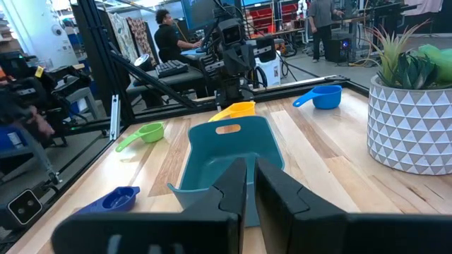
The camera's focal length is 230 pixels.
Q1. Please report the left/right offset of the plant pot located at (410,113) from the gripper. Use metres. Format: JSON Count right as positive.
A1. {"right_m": 0.231}

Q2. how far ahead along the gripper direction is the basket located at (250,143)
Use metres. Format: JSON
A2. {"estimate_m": 0.311}

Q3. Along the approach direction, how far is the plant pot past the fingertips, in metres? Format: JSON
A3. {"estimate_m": 0.196}

